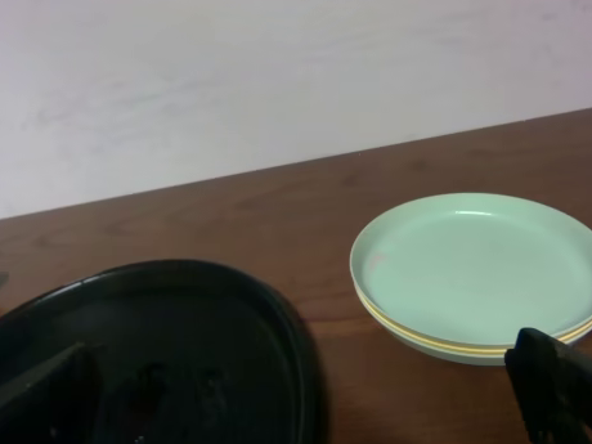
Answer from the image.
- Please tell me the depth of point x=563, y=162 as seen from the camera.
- roughly 464 mm
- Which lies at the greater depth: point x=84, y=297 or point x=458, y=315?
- point x=84, y=297
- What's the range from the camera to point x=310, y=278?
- roughly 383 mm
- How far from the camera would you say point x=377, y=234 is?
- roughly 378 mm
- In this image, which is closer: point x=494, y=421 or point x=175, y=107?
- point x=494, y=421
